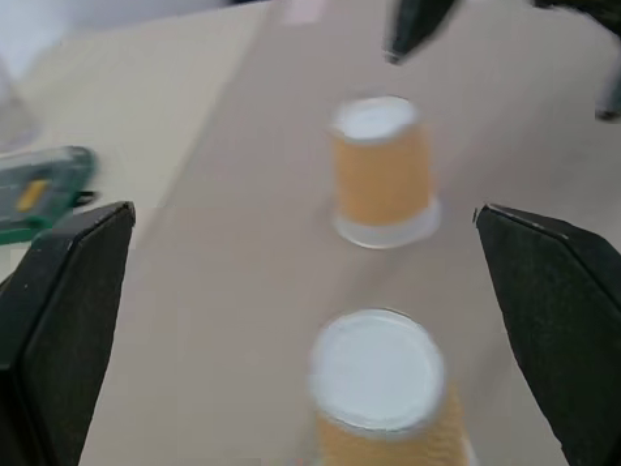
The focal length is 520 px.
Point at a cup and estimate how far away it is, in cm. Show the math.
Location: (386, 202)
Edge pixels: (384, 97), (388, 247)
Apparent span = √((388 − 384)² + (247 − 97)²) = 150 px
Real span ≈ 10.3 cm
Depth = focal length × real span / apparent span = 520 × 10.3 / 150 = 35.7 cm
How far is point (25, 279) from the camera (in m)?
0.07
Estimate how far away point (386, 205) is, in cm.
33.5
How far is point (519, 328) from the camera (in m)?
0.09
